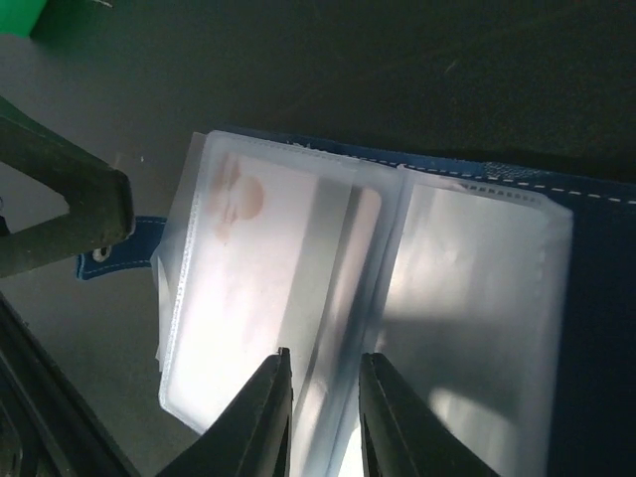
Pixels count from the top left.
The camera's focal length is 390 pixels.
the spot at pixel (473, 283) depth estimate:
8.0 cm
the spot at pixel (312, 329) depth estimate:
10.1 cm
the spot at pixel (178, 331) depth estimate:
12.8 cm
